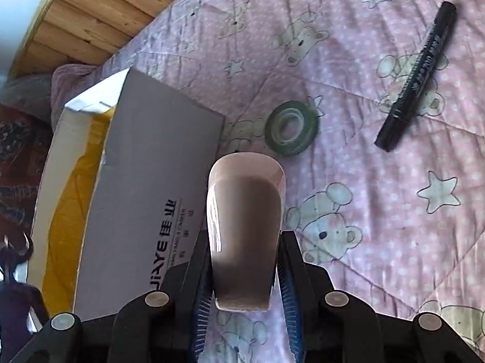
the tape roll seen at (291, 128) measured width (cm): 4.9
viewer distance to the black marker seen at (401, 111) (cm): 19.6
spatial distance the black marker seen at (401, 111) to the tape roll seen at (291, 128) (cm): 9.6
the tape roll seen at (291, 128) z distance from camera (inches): 10.3
